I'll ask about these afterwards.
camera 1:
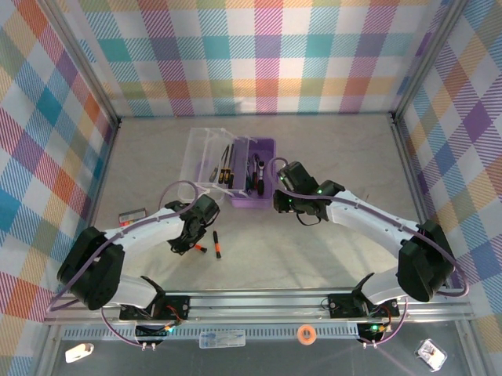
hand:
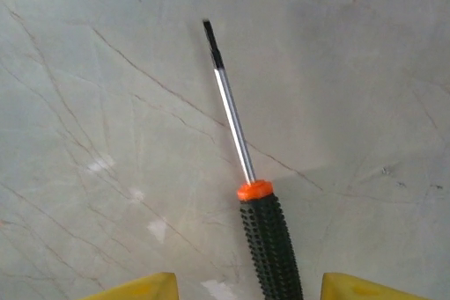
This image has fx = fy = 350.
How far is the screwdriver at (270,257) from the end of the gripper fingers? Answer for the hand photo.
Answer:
~15 mm
